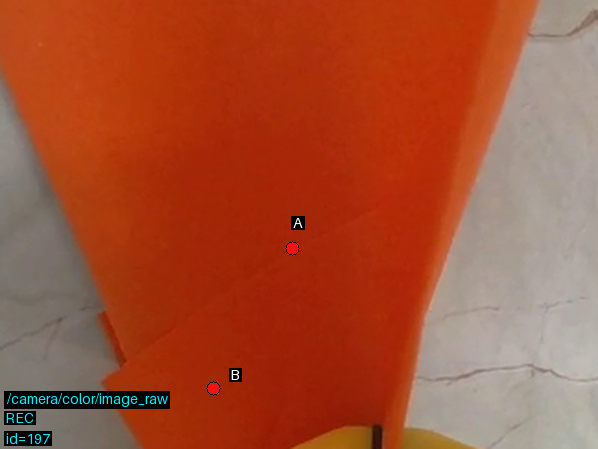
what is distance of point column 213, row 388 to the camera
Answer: 89 millimetres
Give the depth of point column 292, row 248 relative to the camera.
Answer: 93 millimetres
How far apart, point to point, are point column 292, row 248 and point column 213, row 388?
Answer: 19 millimetres
